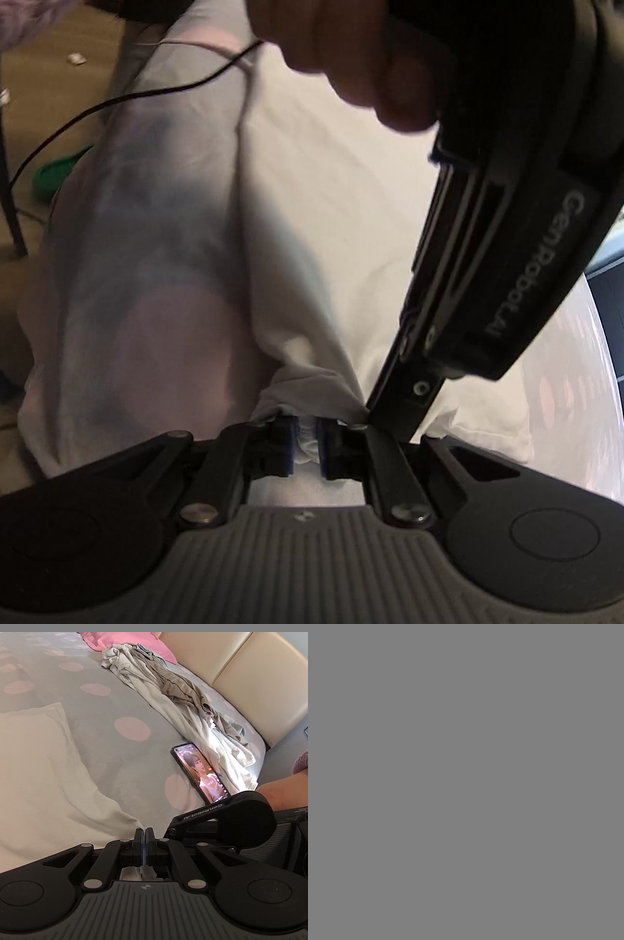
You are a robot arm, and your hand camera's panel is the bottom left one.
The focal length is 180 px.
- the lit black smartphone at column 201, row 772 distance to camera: 30.8 centimetres
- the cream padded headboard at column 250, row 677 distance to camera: 64.0 centimetres
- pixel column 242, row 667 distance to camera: 64.2 centimetres
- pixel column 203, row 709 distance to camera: 35.8 centimetres
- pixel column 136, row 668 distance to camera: 37.1 centimetres
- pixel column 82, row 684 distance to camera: 31.6 centimetres
